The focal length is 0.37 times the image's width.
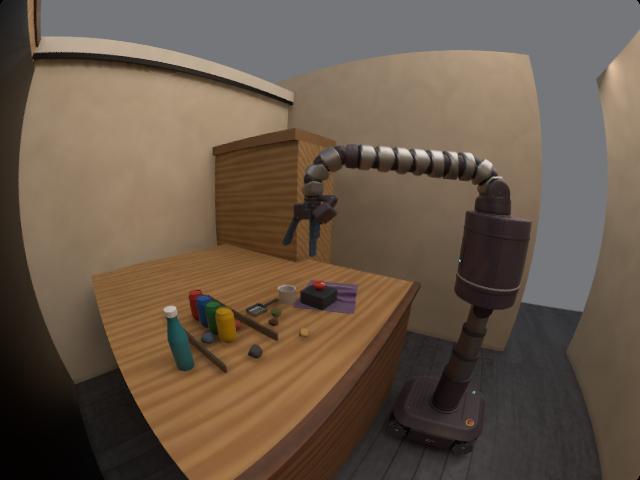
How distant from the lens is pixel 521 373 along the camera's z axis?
120.9 cm

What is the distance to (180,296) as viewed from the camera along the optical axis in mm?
906

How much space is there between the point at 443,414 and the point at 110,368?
2232 millimetres

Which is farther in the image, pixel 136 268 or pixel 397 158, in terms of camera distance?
pixel 136 268

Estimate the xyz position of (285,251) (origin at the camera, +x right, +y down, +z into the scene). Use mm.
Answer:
(-216, 72, 1492)

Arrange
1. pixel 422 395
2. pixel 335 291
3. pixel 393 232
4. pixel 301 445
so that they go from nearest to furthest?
pixel 301 445 → pixel 335 291 → pixel 422 395 → pixel 393 232

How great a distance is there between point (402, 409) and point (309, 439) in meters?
0.920

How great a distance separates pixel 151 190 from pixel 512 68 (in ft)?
9.587

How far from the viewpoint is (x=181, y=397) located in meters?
0.407

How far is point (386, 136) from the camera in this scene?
1.866m

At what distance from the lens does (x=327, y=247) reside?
5.701 feet

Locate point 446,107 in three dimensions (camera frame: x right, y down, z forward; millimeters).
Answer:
(1012, -1060, 1528)

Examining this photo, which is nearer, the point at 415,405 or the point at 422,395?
the point at 415,405

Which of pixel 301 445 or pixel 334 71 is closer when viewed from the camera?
pixel 301 445

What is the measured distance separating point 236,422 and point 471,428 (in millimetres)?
1146

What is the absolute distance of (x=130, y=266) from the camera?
1.186m

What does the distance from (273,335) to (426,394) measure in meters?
1.003

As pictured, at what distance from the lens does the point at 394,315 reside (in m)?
0.835

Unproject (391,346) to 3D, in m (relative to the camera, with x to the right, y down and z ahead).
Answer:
(0.311, 0.463, 0.940)

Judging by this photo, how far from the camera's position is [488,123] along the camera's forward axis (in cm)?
136.9

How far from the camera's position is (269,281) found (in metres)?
1.146

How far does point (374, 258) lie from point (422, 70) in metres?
1.750

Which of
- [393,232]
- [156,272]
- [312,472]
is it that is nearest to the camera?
[312,472]
